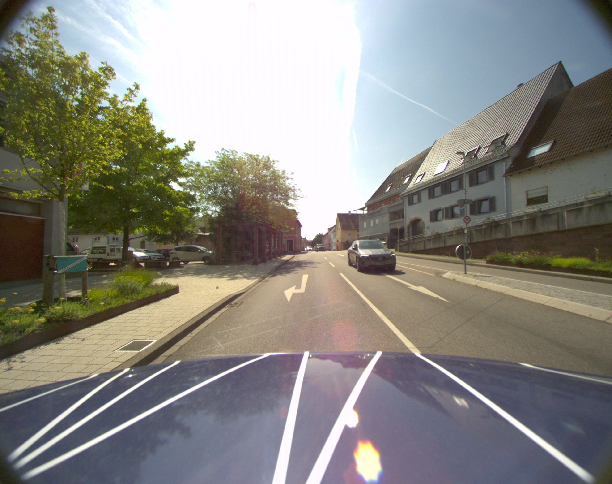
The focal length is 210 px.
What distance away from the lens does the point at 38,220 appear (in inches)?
261

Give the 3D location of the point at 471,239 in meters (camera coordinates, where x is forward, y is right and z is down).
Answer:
(16.46, 12.58, -0.39)

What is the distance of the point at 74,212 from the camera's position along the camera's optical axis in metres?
9.45

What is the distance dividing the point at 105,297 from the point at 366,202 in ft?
142

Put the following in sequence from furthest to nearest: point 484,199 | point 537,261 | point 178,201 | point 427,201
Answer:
point 427,201, point 484,199, point 178,201, point 537,261

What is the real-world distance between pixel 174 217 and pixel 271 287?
7013 millimetres

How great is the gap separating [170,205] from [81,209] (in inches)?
156

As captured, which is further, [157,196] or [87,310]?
[157,196]

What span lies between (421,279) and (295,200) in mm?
15469

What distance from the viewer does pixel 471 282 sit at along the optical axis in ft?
23.1

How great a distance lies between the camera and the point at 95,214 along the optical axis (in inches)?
381

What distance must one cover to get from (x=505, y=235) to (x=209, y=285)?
17.9 m

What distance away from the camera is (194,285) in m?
8.18

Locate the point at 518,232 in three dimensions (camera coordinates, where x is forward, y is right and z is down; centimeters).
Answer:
(1329, 1310, -70)

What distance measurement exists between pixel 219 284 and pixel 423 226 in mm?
27249

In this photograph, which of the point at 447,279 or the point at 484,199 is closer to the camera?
the point at 447,279

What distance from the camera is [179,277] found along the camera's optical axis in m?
10.0

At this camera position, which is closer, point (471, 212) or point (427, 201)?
point (471, 212)

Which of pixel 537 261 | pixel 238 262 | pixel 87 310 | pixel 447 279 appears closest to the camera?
pixel 87 310

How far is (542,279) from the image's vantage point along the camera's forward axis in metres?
8.89

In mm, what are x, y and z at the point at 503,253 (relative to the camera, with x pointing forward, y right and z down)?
(14327, 13096, 623)

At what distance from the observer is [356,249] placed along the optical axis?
38.3ft

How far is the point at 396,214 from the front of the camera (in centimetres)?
3422
